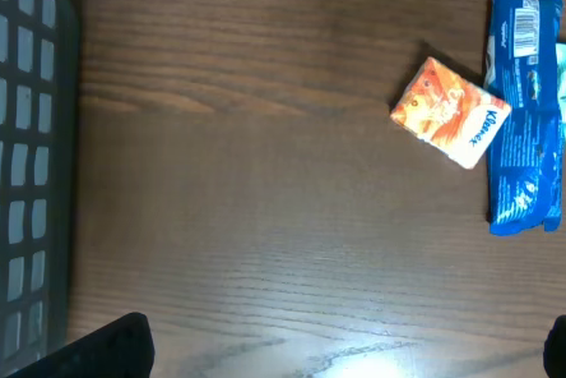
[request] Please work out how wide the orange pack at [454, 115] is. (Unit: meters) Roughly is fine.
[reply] Close to 0.05 meters.
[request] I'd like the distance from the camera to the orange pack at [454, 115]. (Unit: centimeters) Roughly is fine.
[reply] The orange pack at [454, 115] sits about 30 centimeters away.
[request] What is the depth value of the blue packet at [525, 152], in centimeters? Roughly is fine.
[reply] I'd estimate 30 centimeters.
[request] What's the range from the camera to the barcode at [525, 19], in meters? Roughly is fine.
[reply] It's 0.30 meters away.
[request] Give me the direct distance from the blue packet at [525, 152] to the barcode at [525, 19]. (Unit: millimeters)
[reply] That's roughly 95 millimeters.
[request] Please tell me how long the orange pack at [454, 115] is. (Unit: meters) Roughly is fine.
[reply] Approximately 0.07 meters.
